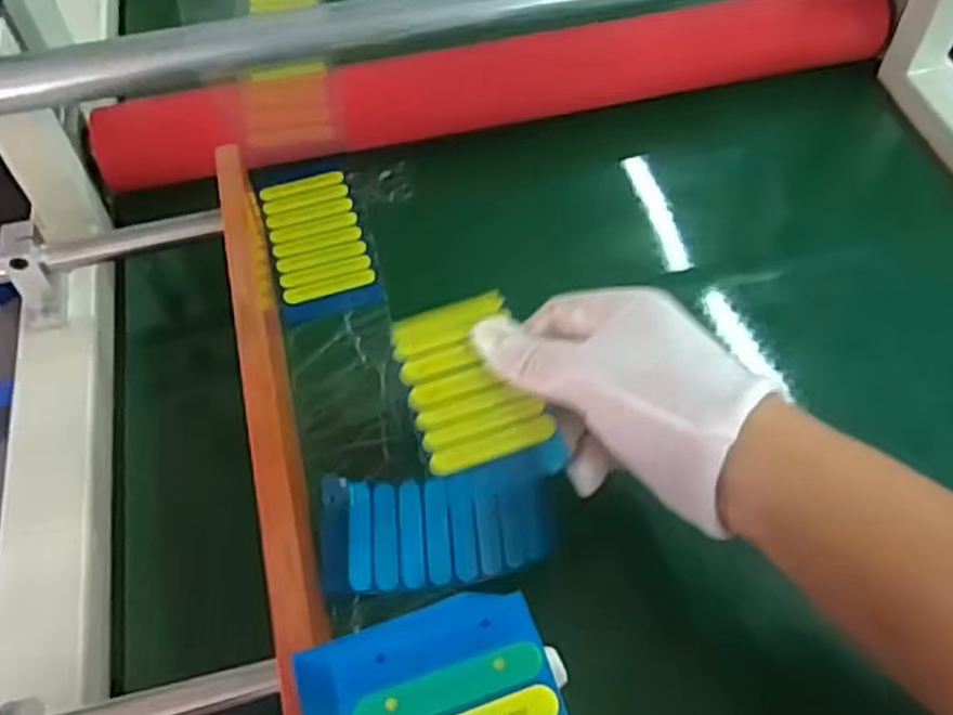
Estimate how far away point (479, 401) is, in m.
0.349
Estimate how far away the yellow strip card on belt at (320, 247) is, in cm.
48.7
